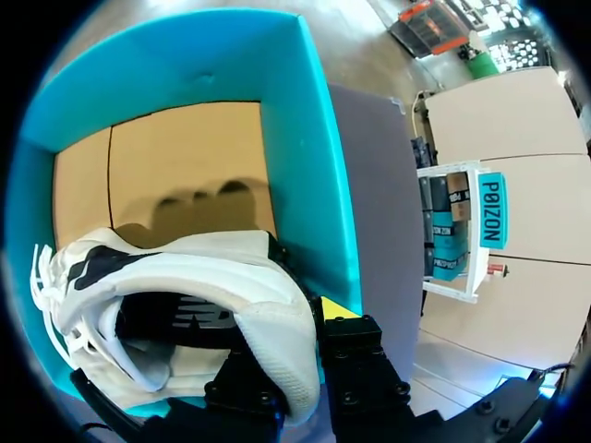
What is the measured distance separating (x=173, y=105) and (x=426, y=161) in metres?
1.425

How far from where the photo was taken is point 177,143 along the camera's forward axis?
0.172m

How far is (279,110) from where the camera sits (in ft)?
0.530

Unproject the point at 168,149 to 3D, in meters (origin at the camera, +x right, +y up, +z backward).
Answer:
(-0.161, 0.089, -0.168)

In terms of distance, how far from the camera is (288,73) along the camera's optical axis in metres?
0.126

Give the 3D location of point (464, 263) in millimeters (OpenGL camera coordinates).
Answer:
(1147, -270, -1082)

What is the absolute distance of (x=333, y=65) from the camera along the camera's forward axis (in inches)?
46.37

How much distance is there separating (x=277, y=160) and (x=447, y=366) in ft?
7.144

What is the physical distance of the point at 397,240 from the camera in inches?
13.21

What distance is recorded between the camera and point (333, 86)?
0.891 ft

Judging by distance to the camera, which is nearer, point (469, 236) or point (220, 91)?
point (220, 91)

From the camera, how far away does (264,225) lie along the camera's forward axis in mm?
225

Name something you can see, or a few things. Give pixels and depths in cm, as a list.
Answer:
- cardboard floor (176, 176): 17.6 cm
- white shoe (232, 287): 6.4 cm

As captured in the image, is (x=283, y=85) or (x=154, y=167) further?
(x=154, y=167)

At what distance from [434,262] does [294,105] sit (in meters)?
1.329

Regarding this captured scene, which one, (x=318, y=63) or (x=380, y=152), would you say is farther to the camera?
(x=380, y=152)

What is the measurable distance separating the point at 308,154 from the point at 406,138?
335 mm

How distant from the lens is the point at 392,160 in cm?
32.9
